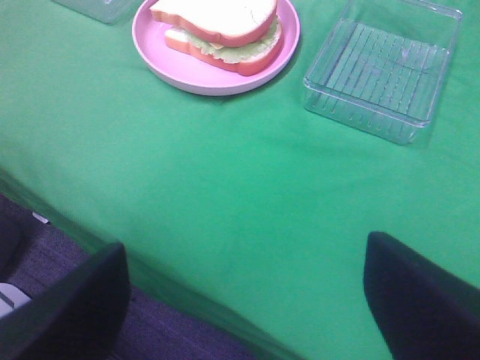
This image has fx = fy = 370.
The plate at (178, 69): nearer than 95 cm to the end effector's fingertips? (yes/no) yes
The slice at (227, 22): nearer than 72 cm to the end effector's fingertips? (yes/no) yes
